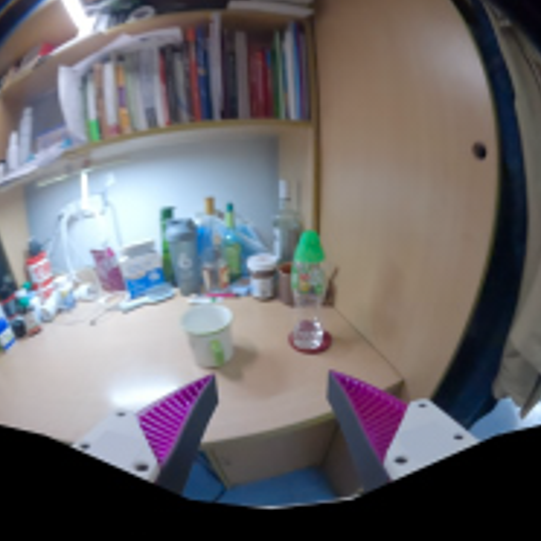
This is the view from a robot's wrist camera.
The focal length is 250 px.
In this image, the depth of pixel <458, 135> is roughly 8.9 inches.
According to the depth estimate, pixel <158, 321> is 23.2 inches from the camera.
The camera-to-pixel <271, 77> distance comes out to 20.2 inches.
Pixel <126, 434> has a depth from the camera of 2.9 inches.
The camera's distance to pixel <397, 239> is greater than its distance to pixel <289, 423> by 2.3 inches.
